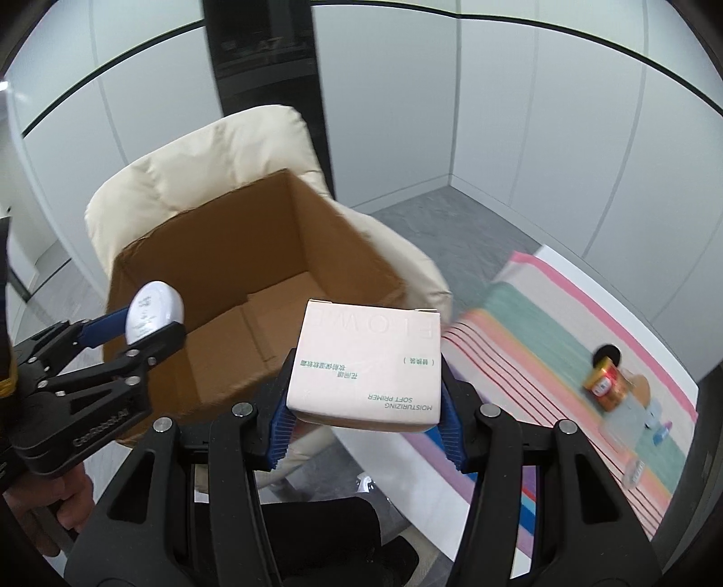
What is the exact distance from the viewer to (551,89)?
2.326 feet

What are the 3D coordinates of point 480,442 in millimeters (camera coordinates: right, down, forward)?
(34, 45, 64)

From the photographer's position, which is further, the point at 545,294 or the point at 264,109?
the point at 264,109

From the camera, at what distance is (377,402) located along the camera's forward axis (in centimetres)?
8.6

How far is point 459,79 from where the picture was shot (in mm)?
1069

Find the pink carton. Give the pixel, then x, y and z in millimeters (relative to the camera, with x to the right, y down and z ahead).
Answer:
(366, 361), at (1, 27, 93)

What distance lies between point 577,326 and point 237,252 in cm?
57.7

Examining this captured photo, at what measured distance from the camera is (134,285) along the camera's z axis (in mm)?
311

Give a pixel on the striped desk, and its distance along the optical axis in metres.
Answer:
(565, 316), 0.378 metres

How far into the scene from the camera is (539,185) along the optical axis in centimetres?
102.2

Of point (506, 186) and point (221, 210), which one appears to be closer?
point (221, 210)

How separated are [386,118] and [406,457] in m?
1.216

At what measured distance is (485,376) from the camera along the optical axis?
333mm

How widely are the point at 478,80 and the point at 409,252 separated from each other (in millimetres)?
1201

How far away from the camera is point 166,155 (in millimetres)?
409

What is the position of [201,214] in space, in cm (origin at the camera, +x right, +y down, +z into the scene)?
(-22.5, -9.6, 33.4)

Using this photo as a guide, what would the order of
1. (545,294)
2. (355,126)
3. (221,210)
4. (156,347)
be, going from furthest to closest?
(355,126), (545,294), (221,210), (156,347)

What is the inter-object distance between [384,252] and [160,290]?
31.8cm

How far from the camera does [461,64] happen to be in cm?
99.7
